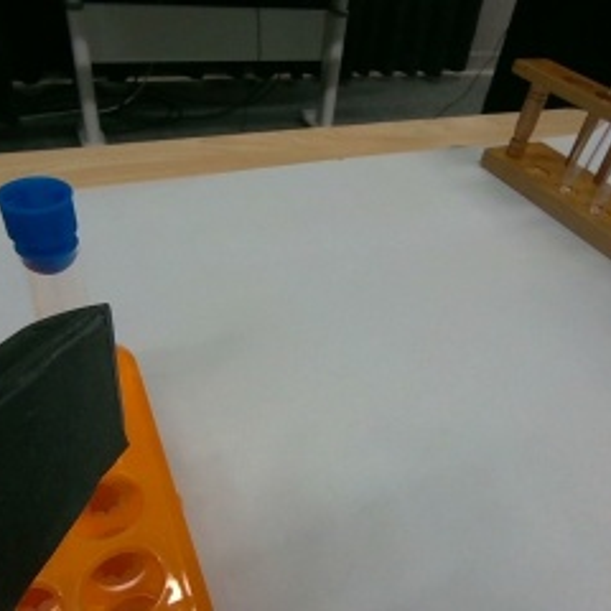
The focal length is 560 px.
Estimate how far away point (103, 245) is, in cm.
30.8
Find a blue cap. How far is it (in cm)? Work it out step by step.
Location: (34, 197)
Edge pixels: (28, 180), (61, 271)
Apparent span = sqrt((61 - 28)**2 + (271 - 180)**2) = 97 px
True span ~ 2.3 cm
Distance = focal length * true span / apparent span = 560 * 2.3 / 97 = 13.3 cm
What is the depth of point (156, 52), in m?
1.578
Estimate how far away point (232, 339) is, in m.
0.268
